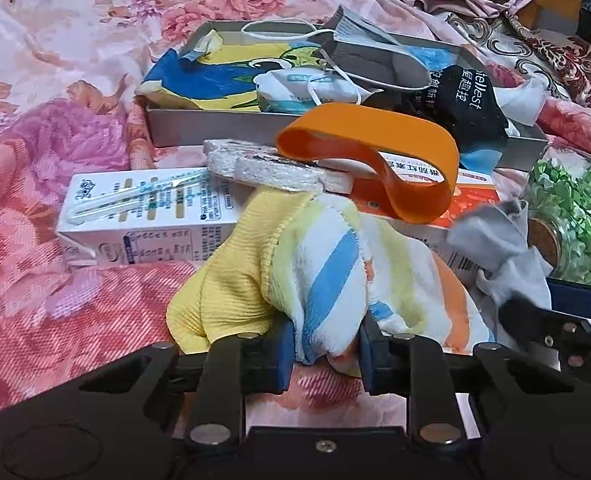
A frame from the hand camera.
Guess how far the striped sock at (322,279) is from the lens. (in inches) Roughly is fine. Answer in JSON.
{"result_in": 5}
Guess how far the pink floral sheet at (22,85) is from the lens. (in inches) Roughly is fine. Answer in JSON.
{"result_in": 11}
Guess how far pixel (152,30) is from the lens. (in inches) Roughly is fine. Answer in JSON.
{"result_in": 18}
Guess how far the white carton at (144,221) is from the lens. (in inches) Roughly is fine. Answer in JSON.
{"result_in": 8}
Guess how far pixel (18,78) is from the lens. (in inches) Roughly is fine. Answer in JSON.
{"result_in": 12}
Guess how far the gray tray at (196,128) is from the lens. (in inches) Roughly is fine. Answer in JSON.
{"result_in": 11}
